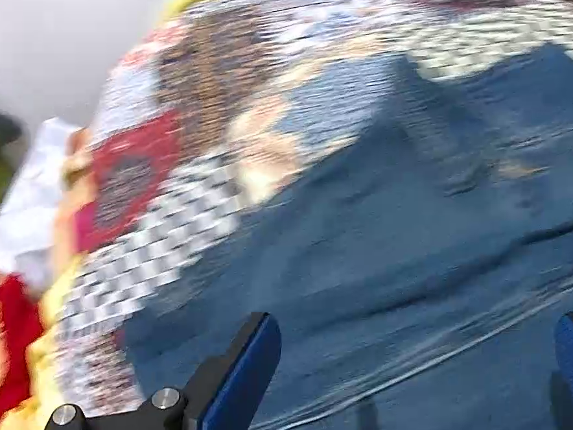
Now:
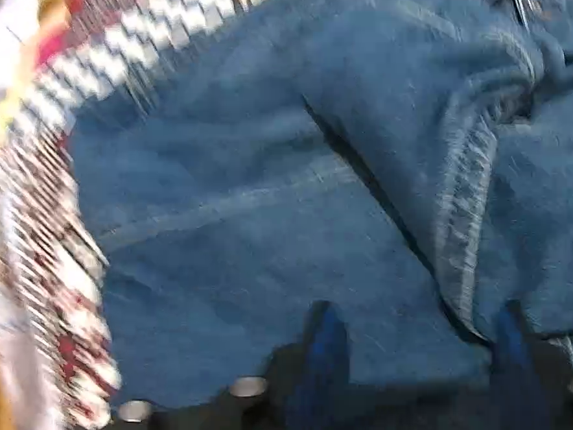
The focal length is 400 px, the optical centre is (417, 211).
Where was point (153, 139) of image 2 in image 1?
[195, 358]
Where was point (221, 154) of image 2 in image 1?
hidden
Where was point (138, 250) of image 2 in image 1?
out of view
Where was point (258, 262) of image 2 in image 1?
out of view
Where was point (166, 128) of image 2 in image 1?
[204, 348]
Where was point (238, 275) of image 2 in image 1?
out of view
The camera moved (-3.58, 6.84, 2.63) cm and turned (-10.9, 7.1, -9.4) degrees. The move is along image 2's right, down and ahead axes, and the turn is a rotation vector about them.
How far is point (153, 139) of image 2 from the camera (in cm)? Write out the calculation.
Match in image 1: (195, 358)
Lens distortion: too large to triangulate
Depth ≈ 18.6 cm
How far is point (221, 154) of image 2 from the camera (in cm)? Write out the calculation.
Match in image 1: hidden, so can't triangulate
Depth ≈ 17.9 cm
